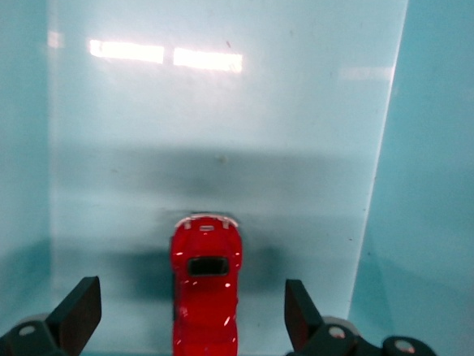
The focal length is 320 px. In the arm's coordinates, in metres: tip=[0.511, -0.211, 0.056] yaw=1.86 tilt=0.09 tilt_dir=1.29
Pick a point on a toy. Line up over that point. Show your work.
Toy: pixel (189, 302)
Going straight down, the gripper lands at: (194, 270)
Gap right in the picture ≈ -0.004 m
Gap up in the picture ≈ -0.022 m
Picture right, in the arm's axes = (cos(yaw), sin(yaw)) = (cos(1.86), sin(1.86)) = (-0.285, 0.958)
Picture up, in the arm's axes = (-sin(yaw), cos(yaw)) = (-0.958, -0.285)
Move = gap right * picture right + gap up * picture up = -0.004 * (-0.285, 0.958) + (-0.022) * (-0.958, -0.285) = (0.022, 0.002) m
Target = tip + move = (0.511, -0.211) + (0.022, 0.002) = (0.533, -0.209) m
Distance to move = sqrt(0.022^2 + 0.002^2) = 0.022 m
Lined up already (within 0.02 m)? 0.022 >= 0.02, so no
